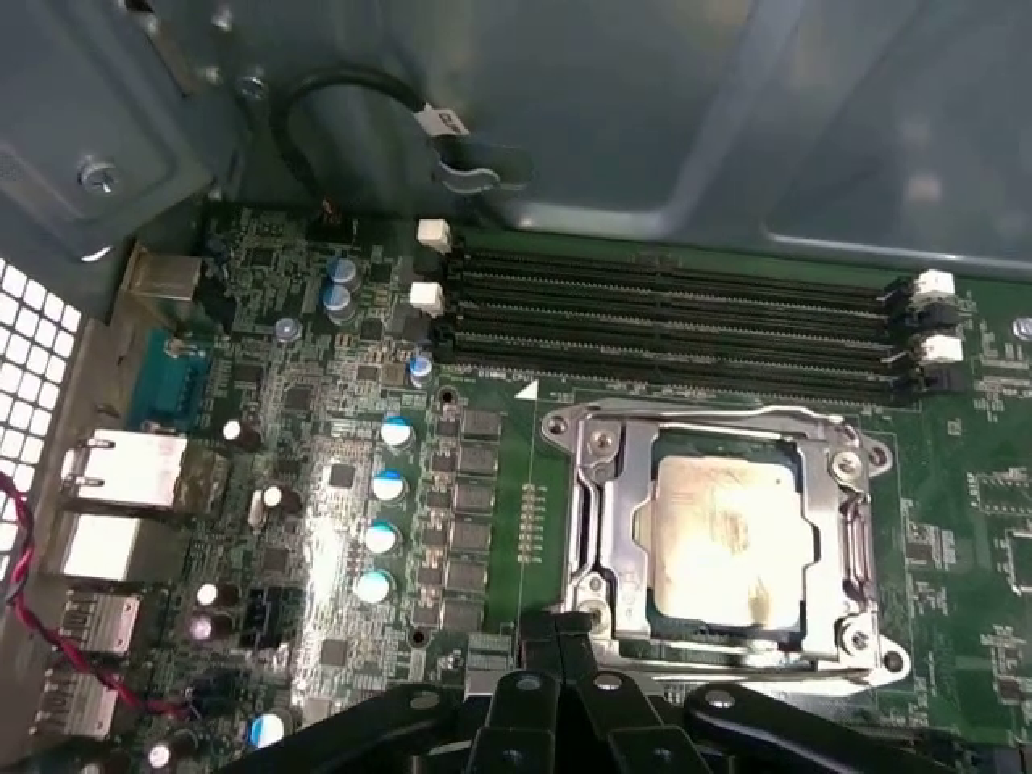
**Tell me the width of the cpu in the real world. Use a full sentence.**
The breadth of the cpu is about 1.8 inches.

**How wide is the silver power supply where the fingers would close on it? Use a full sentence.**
I can't see the silver power supply here.

